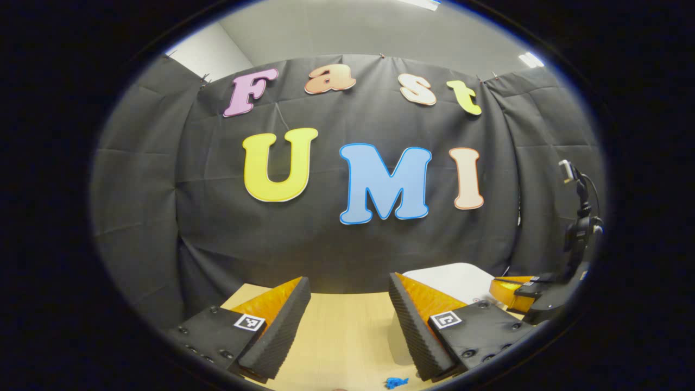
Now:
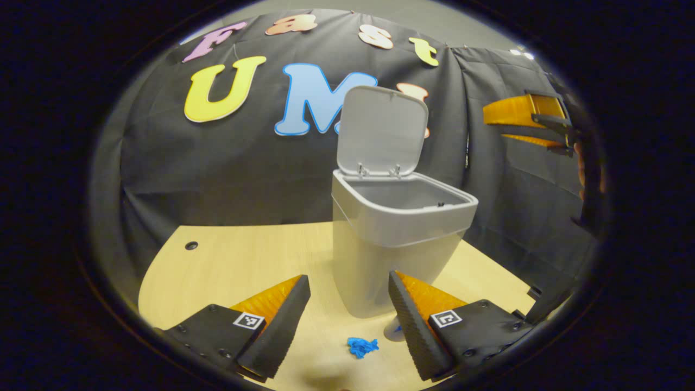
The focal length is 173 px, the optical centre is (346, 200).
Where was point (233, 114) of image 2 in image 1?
[297, 198]
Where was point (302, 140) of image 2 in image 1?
[365, 227]
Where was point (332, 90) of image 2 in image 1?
[390, 173]
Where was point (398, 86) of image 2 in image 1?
[451, 152]
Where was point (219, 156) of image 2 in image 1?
[286, 236]
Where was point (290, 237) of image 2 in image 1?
[353, 309]
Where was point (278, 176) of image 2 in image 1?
[345, 257]
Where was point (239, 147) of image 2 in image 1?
[306, 230]
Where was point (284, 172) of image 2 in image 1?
[350, 254]
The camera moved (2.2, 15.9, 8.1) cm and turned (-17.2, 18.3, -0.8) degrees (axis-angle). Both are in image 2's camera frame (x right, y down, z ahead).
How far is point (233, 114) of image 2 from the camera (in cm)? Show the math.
Same point in image 1: (297, 198)
Lens distortion: too large to triangulate
Depth ≈ 46.2 cm
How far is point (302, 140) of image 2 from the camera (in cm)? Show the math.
Same point in image 1: (365, 227)
Lens distortion: too large to triangulate
Depth ≈ 59.1 cm
